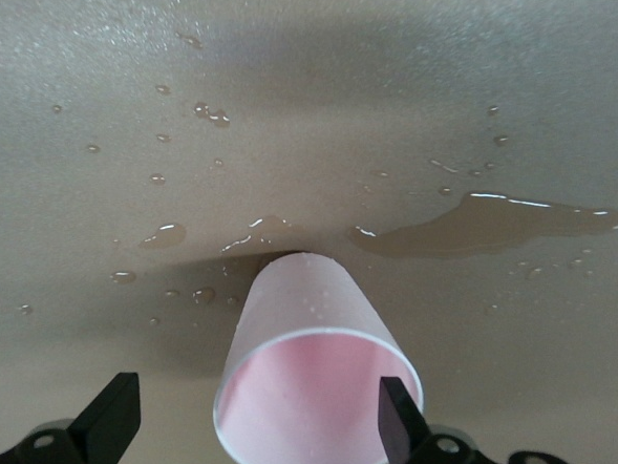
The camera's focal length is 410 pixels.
- In the image, which direction should the cup be nudged to increase its distance from the spill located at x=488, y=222, right or left?
- left
- In a mirrored copy of the camera image, which side of the spill would the cup appear on: left or right?
- right
- Turn the image a quarter turn counterclockwise. Which of the spill or the cup would then be further right?
- the cup
- If objects in the photo were listed from top to bottom, which of the cup or the spill would come later?
- the cup
